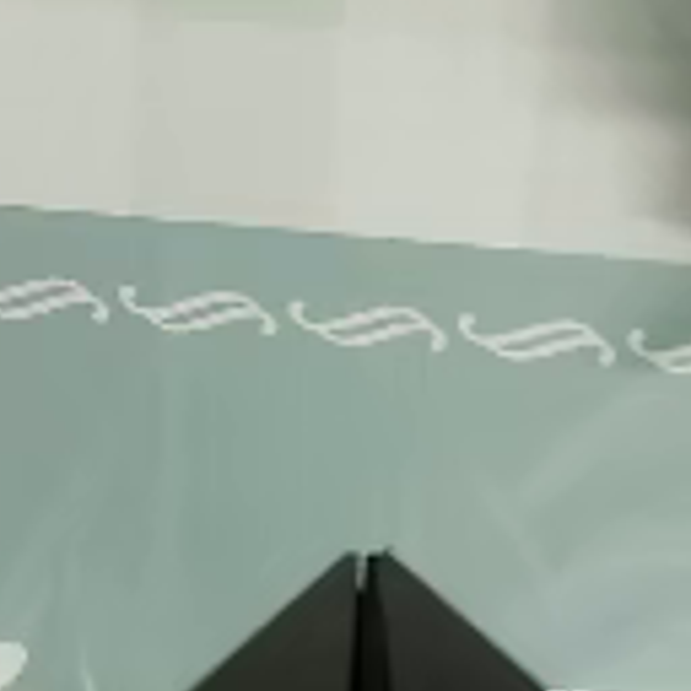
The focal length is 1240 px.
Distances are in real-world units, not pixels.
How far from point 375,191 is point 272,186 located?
0.88 inches

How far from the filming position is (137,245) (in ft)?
0.898

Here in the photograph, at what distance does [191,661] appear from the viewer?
30.6 centimetres

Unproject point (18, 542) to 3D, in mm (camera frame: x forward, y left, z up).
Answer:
(298, 78, -47)

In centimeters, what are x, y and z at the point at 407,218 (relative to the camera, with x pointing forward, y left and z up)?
(27.0, -1.4, 2.8)

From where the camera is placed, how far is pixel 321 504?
0.958ft

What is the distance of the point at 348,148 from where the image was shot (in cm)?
26.6

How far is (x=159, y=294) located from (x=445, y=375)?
6.7 centimetres

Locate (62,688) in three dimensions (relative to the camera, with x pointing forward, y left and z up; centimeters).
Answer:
(31.0, 7.1, -8.6)

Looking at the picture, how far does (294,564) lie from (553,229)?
101mm

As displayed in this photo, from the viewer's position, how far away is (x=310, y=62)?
260 mm

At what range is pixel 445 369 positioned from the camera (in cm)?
28.1

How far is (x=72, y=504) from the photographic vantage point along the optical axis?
11.57 inches

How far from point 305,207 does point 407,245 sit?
2.4 centimetres

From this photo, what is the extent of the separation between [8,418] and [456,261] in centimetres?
11.0

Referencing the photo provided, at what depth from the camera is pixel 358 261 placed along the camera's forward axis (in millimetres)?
273

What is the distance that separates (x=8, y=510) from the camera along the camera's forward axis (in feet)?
0.967

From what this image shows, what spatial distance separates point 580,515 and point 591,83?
0.328ft
